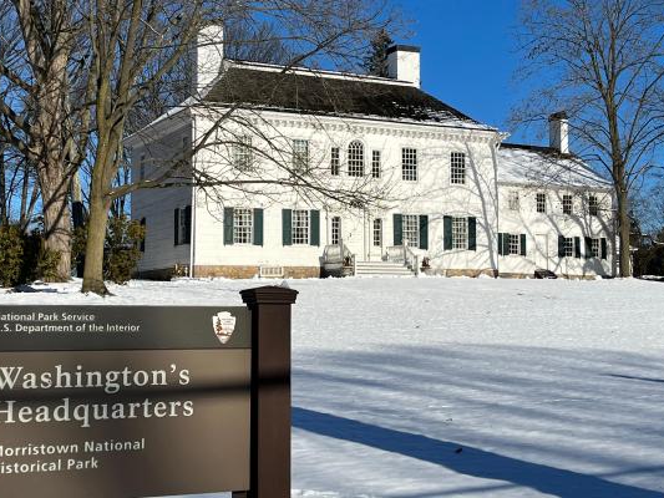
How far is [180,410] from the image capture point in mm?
4628

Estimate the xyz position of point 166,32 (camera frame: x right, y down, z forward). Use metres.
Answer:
(-4.02, -5.25, 21.55)

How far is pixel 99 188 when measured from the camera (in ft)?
66.3

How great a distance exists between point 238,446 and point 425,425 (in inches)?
159

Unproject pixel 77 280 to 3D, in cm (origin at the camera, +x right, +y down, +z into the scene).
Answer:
(-671, 84, 2339)

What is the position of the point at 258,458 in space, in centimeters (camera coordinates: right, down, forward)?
(-39, 112, 476)

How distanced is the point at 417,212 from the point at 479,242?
315 cm

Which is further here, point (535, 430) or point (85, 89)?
point (85, 89)

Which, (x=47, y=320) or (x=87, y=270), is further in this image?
(x=87, y=270)

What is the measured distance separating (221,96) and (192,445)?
29.5 meters

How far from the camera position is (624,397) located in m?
10.2

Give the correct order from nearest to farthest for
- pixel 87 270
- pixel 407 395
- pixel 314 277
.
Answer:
pixel 407 395 < pixel 87 270 < pixel 314 277

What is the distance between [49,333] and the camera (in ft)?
14.4

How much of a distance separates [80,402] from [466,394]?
6807 millimetres

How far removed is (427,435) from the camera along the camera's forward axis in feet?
26.2

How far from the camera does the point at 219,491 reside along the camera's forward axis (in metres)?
4.70

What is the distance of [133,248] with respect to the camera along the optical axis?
2508 cm

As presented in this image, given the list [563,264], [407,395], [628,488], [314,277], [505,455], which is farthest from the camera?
[563,264]

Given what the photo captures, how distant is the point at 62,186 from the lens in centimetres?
2197

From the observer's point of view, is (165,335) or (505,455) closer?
(165,335)

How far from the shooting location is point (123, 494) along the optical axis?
4382mm

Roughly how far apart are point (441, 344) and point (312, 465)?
9.39m

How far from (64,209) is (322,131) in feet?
46.6
